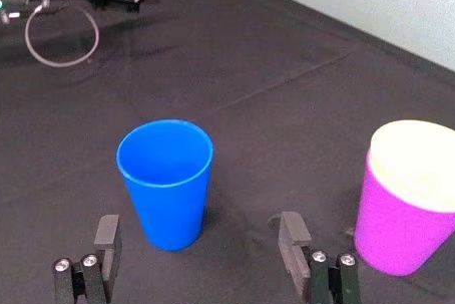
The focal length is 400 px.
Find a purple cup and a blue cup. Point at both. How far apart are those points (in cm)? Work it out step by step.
Purple cup: at (415, 201), depth ≈ 21.6 cm
Blue cup: at (163, 158), depth ≈ 30.3 cm
Gap in the image plane ≈ 14.2 cm
Depth gap = 30.3 - 21.6 = 8.7 cm
Straight-line distance = √(gap in the image plane² + depth gap²) = √(14.2² + 8.7²) = 16.7 cm
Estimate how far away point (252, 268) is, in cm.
27.9
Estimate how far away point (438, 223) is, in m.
0.220
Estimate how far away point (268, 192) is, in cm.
33.5
